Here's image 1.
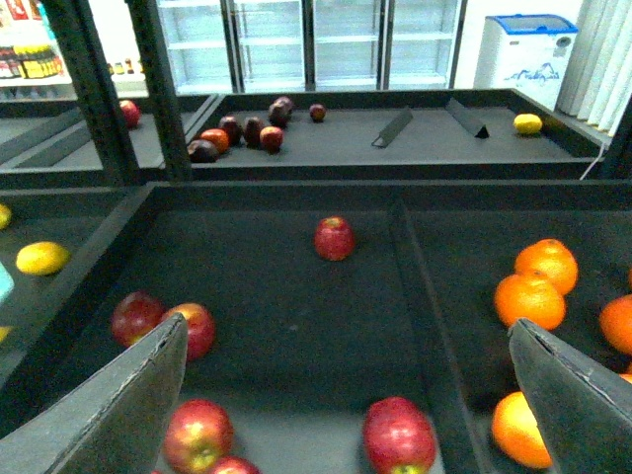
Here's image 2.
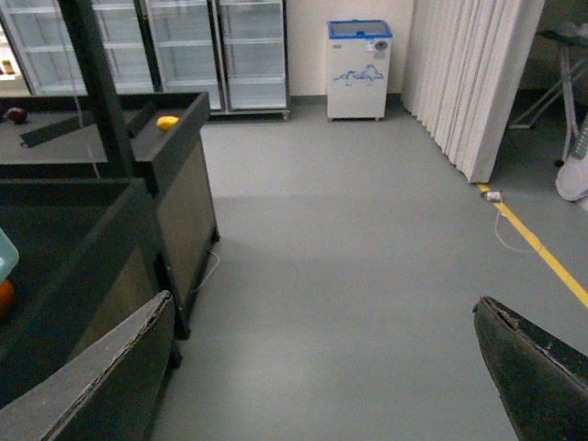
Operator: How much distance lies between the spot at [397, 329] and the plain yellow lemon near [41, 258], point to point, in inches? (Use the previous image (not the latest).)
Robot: 27in
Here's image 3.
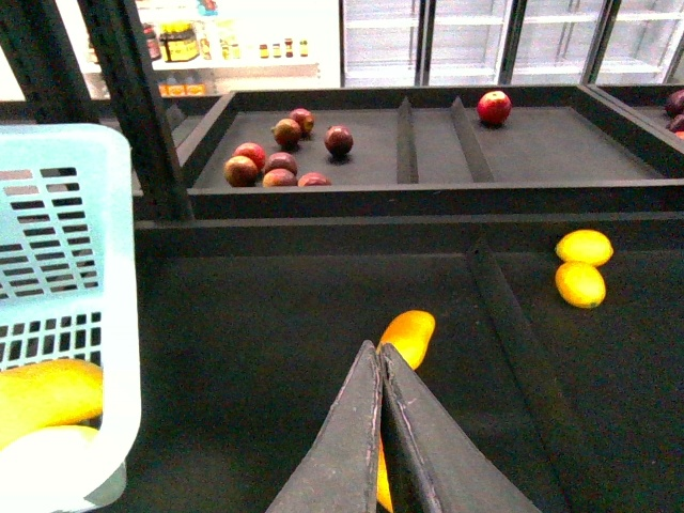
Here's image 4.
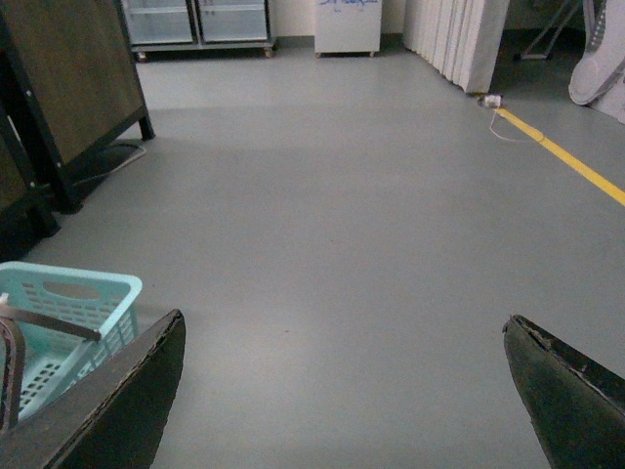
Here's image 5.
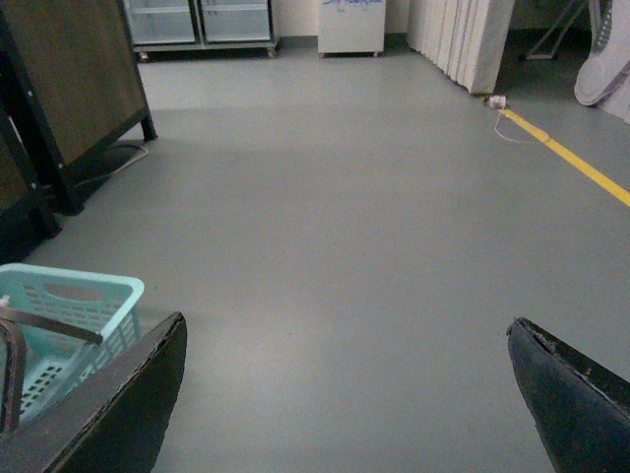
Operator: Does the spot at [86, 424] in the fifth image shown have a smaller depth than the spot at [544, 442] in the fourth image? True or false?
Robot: True
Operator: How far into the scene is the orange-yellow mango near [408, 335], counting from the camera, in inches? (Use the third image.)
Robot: 23in
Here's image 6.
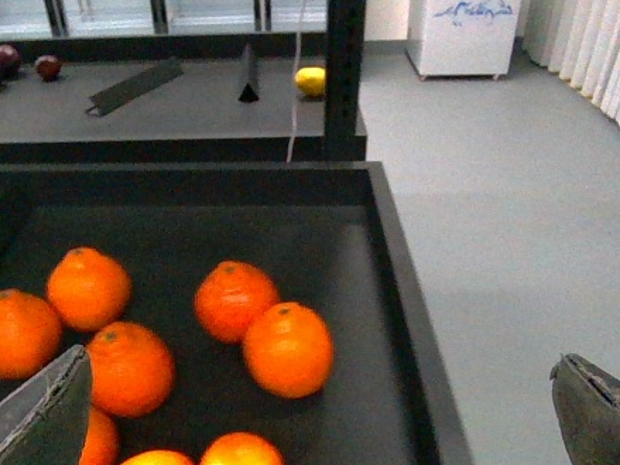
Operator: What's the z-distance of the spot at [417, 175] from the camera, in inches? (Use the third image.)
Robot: 40in
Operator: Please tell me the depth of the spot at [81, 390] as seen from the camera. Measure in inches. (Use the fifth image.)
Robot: 3in
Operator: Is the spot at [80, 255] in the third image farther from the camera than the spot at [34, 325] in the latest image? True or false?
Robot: False
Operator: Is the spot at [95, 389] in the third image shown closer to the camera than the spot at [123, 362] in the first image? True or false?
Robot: False
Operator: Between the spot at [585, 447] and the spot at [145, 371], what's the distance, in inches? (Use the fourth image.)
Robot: 3in
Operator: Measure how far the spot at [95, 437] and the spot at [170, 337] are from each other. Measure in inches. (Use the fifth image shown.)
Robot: 1in
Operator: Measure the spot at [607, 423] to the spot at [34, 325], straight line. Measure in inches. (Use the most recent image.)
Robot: 24in
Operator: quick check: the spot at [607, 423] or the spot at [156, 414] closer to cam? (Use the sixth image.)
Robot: The spot at [607, 423]
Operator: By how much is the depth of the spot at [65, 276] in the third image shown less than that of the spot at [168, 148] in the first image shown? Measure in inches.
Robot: 20in
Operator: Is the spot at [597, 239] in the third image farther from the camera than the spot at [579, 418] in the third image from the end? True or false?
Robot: True
